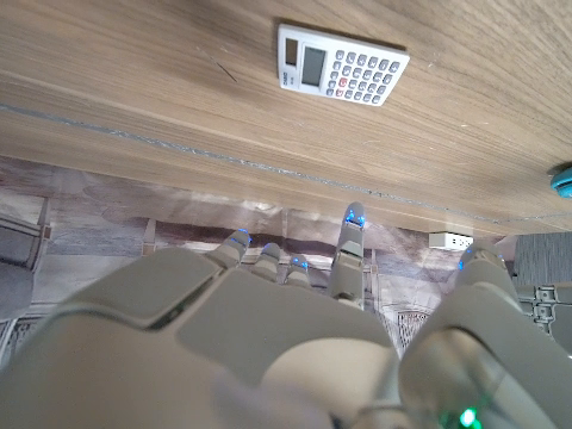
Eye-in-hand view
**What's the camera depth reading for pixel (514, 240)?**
86.1 centimetres

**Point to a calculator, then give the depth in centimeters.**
(342, 72), 18.5 centimetres

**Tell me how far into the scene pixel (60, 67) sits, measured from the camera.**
25.4 centimetres

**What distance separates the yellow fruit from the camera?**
I don't see the yellow fruit anywhere in the frame.

